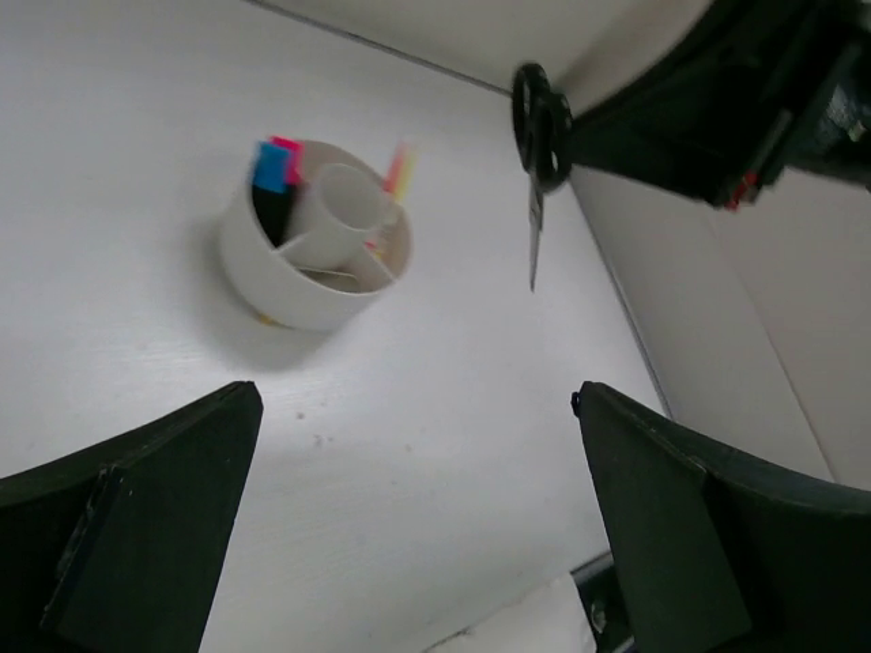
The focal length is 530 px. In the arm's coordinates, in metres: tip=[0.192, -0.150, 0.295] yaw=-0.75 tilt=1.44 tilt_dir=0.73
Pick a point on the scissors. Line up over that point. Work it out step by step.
Scissors: pixel (539, 109)
Going straight down, the gripper lands at: (183, 537)
Gap right in the image ≈ 0.062 m
Gap up in the image ≈ 0.161 m
Image right, in the arm's axes = (cos(yaw), sin(yaw)) = (cos(-0.75), sin(-0.75)) = (0.732, -0.682)
Image up, in the arm's axes = (-sin(yaw), cos(yaw)) = (0.682, 0.732)
Move = gap right × image right + gap up × image up = 0.062 × (0.732, -0.682) + 0.161 × (0.682, 0.732) = (0.155, 0.076) m
New position = tip + move = (0.192, -0.150) + (0.155, 0.076) = (0.347, -0.074) m
Distance to move = √(0.155² + 0.076²) = 0.173 m
Lined up before moving (within 0.02 m)? 0.173 ≥ 0.02, so no
